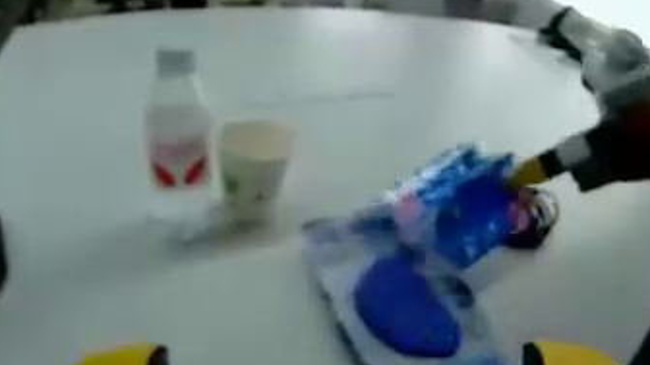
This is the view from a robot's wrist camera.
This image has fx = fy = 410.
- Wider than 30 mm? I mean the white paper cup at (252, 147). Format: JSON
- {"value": true}
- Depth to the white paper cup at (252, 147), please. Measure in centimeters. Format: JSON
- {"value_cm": 35.7}
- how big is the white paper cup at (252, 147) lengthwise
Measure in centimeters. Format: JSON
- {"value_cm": 9.5}
